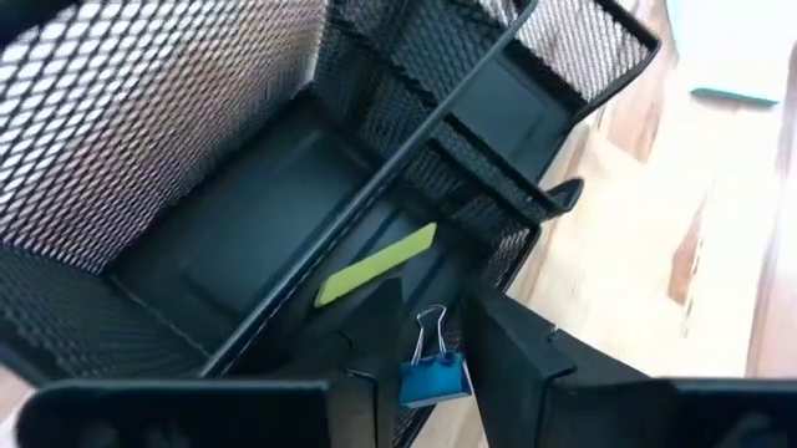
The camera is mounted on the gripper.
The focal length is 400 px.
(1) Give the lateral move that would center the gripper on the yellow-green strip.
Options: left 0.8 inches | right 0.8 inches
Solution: left 0.8 inches
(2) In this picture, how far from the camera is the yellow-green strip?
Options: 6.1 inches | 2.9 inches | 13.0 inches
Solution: 6.1 inches
